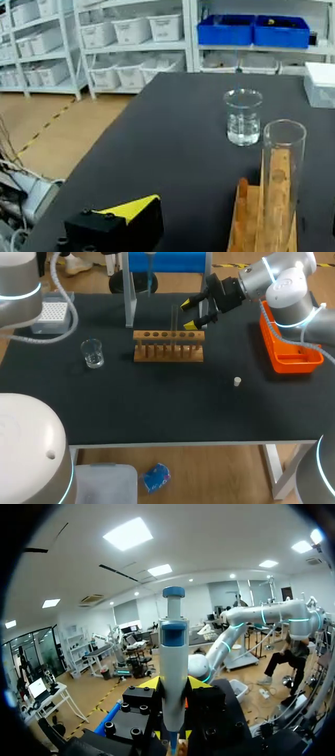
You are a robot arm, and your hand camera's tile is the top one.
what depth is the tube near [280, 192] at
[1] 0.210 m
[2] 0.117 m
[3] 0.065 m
2
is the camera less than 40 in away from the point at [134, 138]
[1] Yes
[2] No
1
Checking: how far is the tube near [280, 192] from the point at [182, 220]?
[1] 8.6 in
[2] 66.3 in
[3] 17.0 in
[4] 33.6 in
1
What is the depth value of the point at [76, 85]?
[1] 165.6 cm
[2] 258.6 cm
2
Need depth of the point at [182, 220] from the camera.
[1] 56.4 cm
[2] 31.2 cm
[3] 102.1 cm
2
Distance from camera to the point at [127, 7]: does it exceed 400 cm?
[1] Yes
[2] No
2
